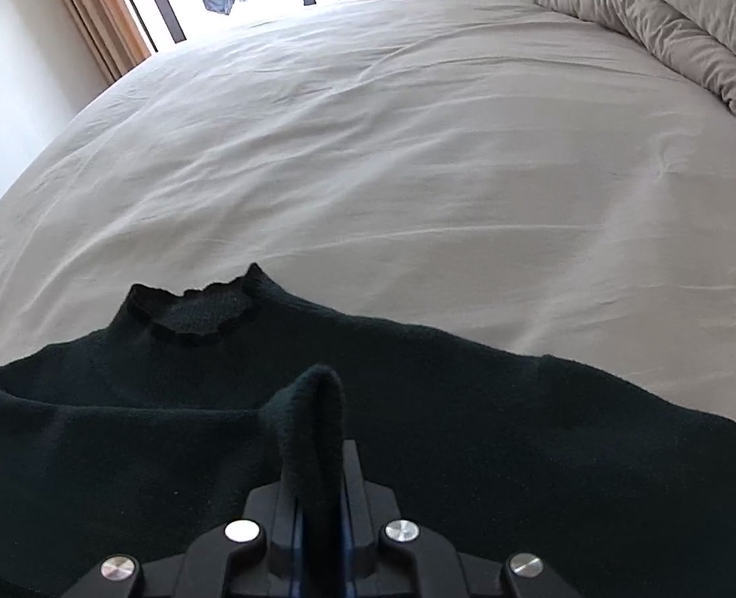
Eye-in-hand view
### Point to the dark green knitted sweater, then give the depth in inches. If something is missing from the image, reply None.
x=484, y=472, 6.0 in

